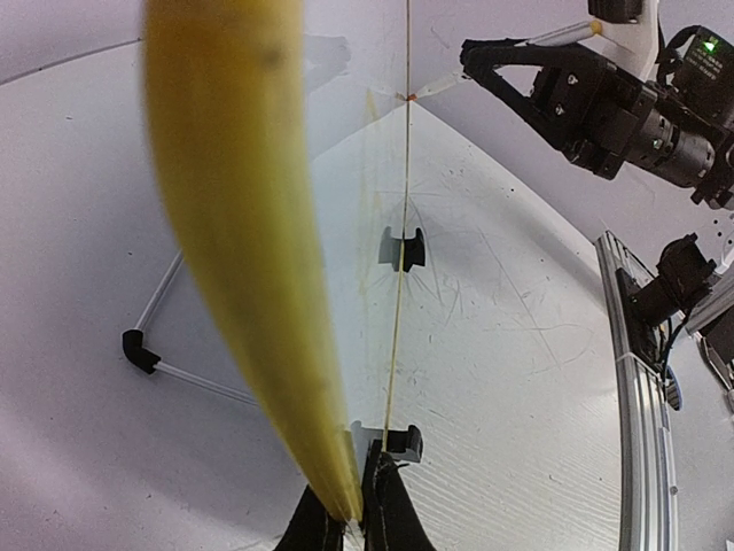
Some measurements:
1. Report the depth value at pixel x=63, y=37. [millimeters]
294 millimeters.
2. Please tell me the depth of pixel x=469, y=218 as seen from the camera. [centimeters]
42.5 centimeters.
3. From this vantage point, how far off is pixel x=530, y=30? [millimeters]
491 millimeters.
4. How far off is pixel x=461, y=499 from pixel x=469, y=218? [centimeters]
30.1 centimeters.
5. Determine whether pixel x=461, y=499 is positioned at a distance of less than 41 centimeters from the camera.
Yes.
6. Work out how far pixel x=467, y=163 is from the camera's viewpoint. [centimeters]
52.8 centimeters.
